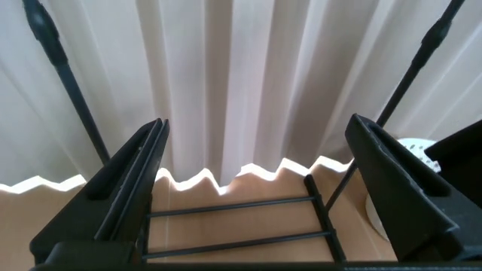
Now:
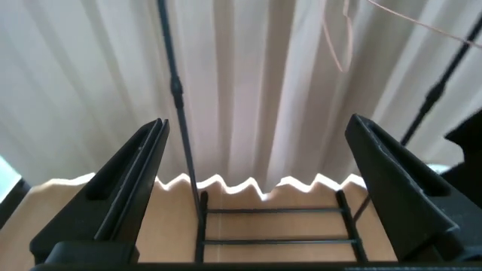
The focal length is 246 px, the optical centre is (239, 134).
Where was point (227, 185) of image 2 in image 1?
[176, 181]
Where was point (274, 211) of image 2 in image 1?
[234, 206]
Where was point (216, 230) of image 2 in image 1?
[162, 238]
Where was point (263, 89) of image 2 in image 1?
[206, 48]
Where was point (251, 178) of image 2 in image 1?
[205, 169]
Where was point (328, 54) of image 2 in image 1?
out of view
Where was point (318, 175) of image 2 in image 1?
[283, 159]
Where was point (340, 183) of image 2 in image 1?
[308, 167]
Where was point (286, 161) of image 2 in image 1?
[245, 147]
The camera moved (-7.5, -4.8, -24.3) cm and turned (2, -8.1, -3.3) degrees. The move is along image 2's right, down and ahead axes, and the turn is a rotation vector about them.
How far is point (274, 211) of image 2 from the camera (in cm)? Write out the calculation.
Match in image 1: (234, 206)
Lens distortion: small
Without the rotation = (234, 206) rotated by (-2, 8.1, 3.3) degrees = (265, 216)
Disparity in x = 265 - 274 = -9 px, too small to triangulate
Estimated depth ≈ 131.0 cm
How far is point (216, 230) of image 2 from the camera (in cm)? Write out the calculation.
Match in image 1: (162, 238)
Lens distortion: small
Without the rotation = (162, 238) rotated by (-2, 8.1, 3.3) degrees = (192, 241)
Disparity in x = 192 - 216 = -24 px
Pixels from centre = 192 - 239 = -47 px
Depth = (focal length · move right - pixels from centre · move ahead) / disparity = (246 · (-7.5) - (-47) · (-24.3)) / (-24) = (-1845 - 1142.1) / (-24) = -2987.1 / (-24) = 124.5 cm
